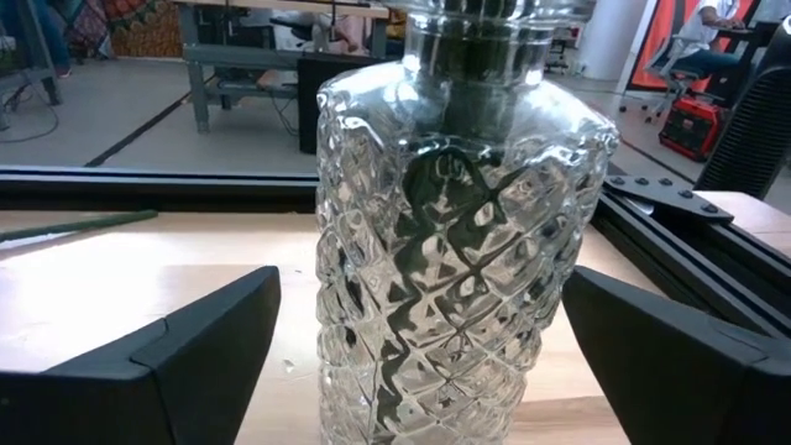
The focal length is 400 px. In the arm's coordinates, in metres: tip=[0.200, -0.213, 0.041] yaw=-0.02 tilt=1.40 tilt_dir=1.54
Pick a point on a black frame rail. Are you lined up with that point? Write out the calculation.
Black frame rail: at (714, 270)
Going straight down, the gripper lands at: (412, 419)
Error right in the image ~ 0.161 m
Error up in the image ~ 0.082 m
Image right, in the arm's axes = (cos(yaw), sin(yaw)) = (cos(-0.02), sin(-0.02)) = (1.000, -0.020)
Image up, in the arm's axes = (-sin(yaw), cos(yaw)) = (0.020, 1.000)
Move = error right * image right + error up * image up = 0.161 * (1.000, -0.020) + 0.082 * (0.020, 1.000) = (0.163, 0.079) m
Goal = tip + move = (0.200, -0.213) + (0.163, 0.079) = (0.363, -0.134) m
Distance to move = sqrt(0.163**2 + 0.079**2) = 0.181 m
Lined up (within 0.02 m)? 0.181 >= 0.02, so no
